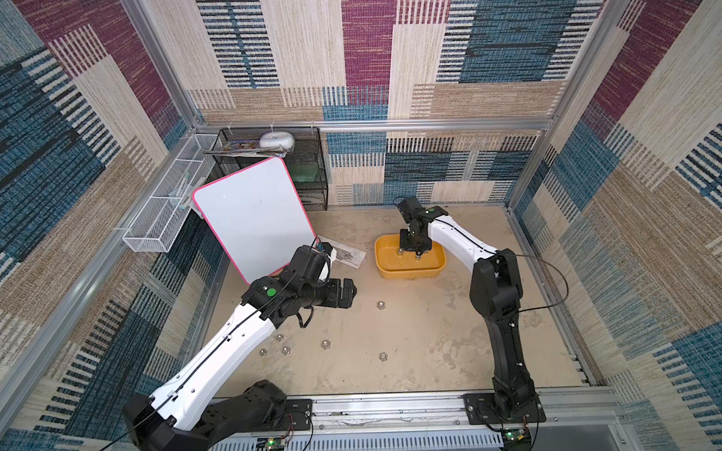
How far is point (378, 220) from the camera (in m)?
1.184
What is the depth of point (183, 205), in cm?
75.5
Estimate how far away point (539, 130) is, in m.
0.992
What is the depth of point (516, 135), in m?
1.022
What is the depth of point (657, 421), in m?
0.666
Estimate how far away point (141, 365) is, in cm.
72.3
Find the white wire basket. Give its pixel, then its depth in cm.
(153, 228), 71.4 cm
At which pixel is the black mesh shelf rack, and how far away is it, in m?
(235, 152), 0.807 m
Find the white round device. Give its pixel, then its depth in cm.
(269, 139), 91.5 cm
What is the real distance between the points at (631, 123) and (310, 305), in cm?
88.1
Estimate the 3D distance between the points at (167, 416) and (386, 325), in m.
0.646
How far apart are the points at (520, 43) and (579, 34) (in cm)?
15.7
